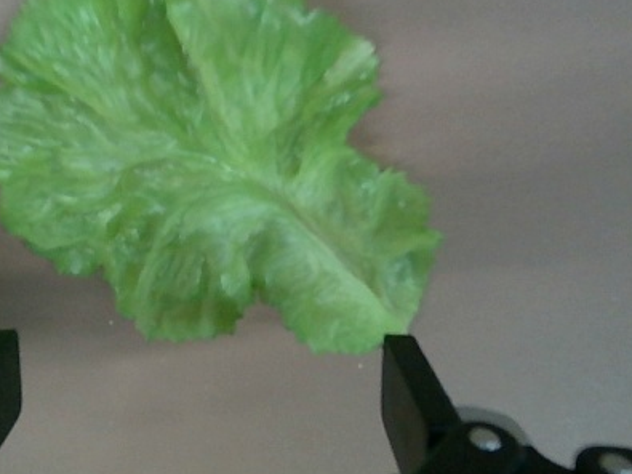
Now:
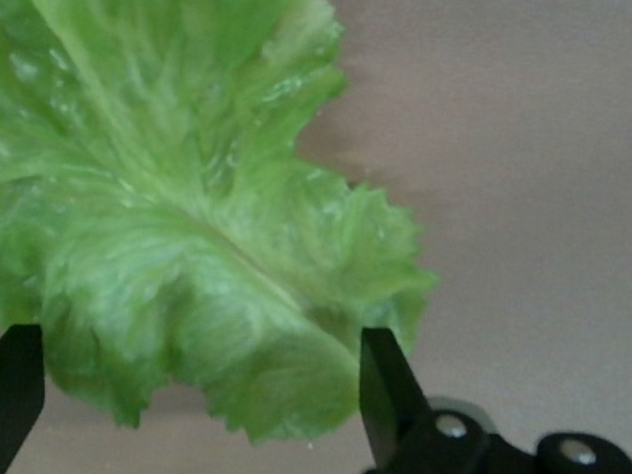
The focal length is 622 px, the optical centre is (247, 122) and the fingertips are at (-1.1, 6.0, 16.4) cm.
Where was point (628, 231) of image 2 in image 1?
[587, 190]
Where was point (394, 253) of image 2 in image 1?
[411, 218]
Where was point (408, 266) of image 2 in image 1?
[421, 227]
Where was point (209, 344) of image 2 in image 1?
[283, 277]
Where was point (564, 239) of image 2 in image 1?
[540, 197]
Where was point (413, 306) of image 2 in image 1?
[424, 262]
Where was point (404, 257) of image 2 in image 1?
[418, 220]
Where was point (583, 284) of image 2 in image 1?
[555, 230]
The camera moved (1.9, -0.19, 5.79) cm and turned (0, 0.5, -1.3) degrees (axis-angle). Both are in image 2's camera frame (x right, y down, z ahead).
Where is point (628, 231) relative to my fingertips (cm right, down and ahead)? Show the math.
In image 1: (587, 190)
Lens distortion: small
Corrected for the turn = (587, 190) rotated by (0, -0.5, 1.3) degrees = (578, 197)
Parallax in x = 578 - 628 = -50 px
Pixels from centre = 578 - 247 = 331 px
Depth = (focal length * move right - pixels from centre * move ahead) / parallax = (622 * 1.9 - 331 * 5.79) / (-50) = (1181.8 - 1916.49) / (-50) = -734.69 / (-50) = 14.7 cm
Right of the camera = (x - centre x) * depth / focal length = (628 - 247) * 14.7 / 622 = 9.0 cm
Down from the camera = (y - centre y) * depth / focal length = (231 - 122) * 14.7 / 622 = 2.6 cm
From the fingertips = (right, down, depth) - fingertips = (9.0, 2.6, 14.7) - (-1.1, 6.0, 16.4) = (10.1, -3.4, -1.7) cm
Between the fingers? no
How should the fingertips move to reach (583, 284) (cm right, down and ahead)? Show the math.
In image 1: (555, 230)
Lens distortion: small
Corrected for the turn = (555, 230) rotated by (0, -0.5, 1.3) degrees = (546, 236)
Parallax in y = 236 - 284 = -48 px
Pixels from centre = 236 - 122 = 114 px
Depth = (focal length * move down - pixels from centre * move ahead) / parallax = (622 * (-0.19) - 114 * 5.79) / (-48) = (-118.18 - 660.06) / (-48) = -778.24 / (-48) = 16.2 cm
Right of the camera ~ 8.9 cm
Down from the camera ~ 4.3 cm
From the fingertips = (right, down, depth) - fingertips = (8.9, 4.3, 16.2) - (-1.1, 6.0, 16.4) = (10.0, -1.7, -0.2) cm
Between the fingers? no
